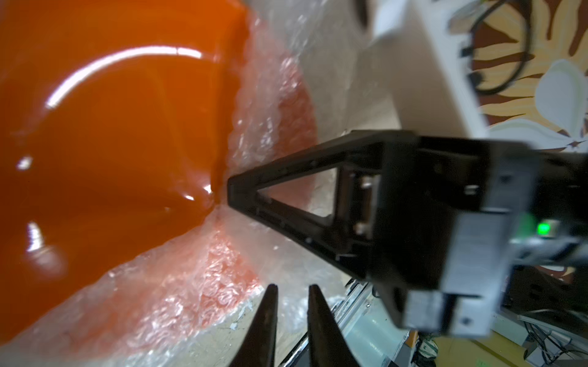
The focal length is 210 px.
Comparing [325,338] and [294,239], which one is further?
[294,239]

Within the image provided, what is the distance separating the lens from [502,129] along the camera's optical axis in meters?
0.467

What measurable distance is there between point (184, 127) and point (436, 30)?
0.387 feet

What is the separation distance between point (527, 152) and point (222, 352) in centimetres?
19.8

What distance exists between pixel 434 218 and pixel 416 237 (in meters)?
0.013

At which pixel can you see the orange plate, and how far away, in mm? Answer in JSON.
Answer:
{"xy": [111, 143], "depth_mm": 81}

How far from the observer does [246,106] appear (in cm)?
11.6

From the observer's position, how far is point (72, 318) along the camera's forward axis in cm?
8.7

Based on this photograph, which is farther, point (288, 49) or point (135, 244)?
point (288, 49)

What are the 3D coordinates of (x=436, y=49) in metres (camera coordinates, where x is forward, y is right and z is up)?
(0.087, 0.061, 0.052)

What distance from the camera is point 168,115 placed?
92 millimetres

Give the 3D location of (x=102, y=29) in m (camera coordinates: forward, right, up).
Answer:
(0.072, -0.066, 0.050)

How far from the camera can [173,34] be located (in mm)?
85

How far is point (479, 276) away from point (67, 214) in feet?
0.507

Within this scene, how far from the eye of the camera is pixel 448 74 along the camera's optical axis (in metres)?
0.088

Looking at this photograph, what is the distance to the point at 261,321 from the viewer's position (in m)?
0.071

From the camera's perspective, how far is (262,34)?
11.1cm
